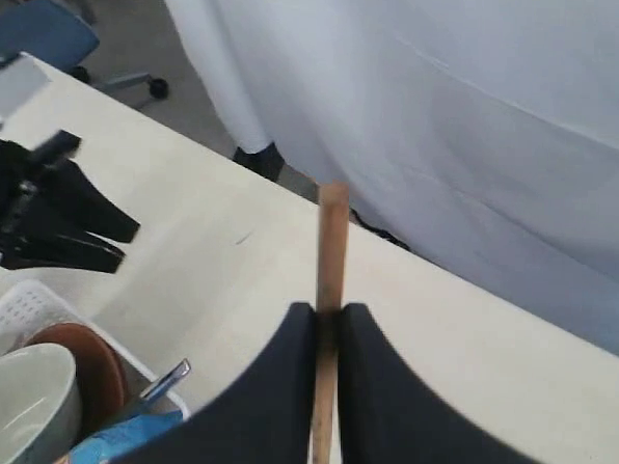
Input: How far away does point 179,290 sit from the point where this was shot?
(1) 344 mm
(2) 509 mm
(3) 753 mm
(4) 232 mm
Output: 2
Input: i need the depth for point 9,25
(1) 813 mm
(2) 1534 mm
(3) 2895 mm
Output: 2
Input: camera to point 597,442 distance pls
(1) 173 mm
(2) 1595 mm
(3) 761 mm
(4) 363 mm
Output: 4
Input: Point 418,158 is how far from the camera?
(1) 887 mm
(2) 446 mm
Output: 1
